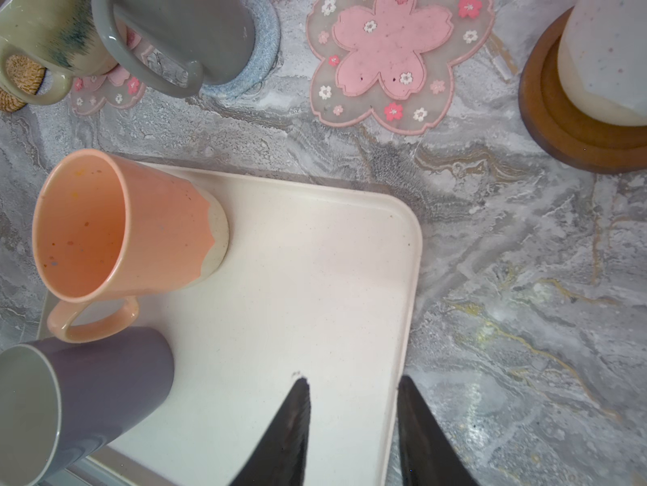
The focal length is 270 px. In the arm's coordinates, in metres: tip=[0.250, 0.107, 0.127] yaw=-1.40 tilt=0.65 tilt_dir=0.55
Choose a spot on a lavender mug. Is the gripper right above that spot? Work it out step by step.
Lavender mug: pixel (87, 400)
Spot straight below the gripper: (390, 329)
Gap right in the picture ≈ -0.199 m
Gap up in the picture ≈ -0.041 m
Picture right, in the arm's axes = (cos(yaw), sin(yaw)) = (cos(-1.40), sin(-1.40)) = (0.170, -0.985)
Picture up, in the arm's axes = (-sin(yaw), cos(yaw)) = (0.985, 0.170)
Move = gap right × picture right + gap up × picture up = -0.199 × (0.170, -0.985) + (-0.041) × (0.985, 0.170) = (-0.074, 0.189) m
Target = tip + move = (0.250, 0.107) + (-0.074, 0.189) = (0.176, 0.296) m
Distance to move = √((-0.074)² + 0.189²) = 0.203 m
Lined up (within 0.02 m)? 0.203 ≥ 0.02, so no
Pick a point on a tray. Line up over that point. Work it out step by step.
Tray: pixel (297, 273)
Spot straight below the gripper: (390, 329)
Gap right in the picture ≈ -0.077 m
Gap up in the picture ≈ 0.039 m
Picture right, in the arm's axes = (cos(yaw), sin(yaw)) = (cos(-1.40), sin(-1.40)) = (0.170, -0.985)
Picture up, in the arm's axes = (-sin(yaw), cos(yaw)) = (0.985, 0.170)
Move = gap right × picture right + gap up × picture up = -0.077 × (0.170, -0.985) + 0.039 × (0.985, 0.170) = (0.025, 0.082) m
Target = tip + move = (0.250, 0.107) + (0.025, 0.082) = (0.275, 0.189) m
Distance to move = √(0.025² + 0.082²) = 0.086 m
Lined up to begin with (within 0.02 m)? 0.086 ≥ 0.02, so no
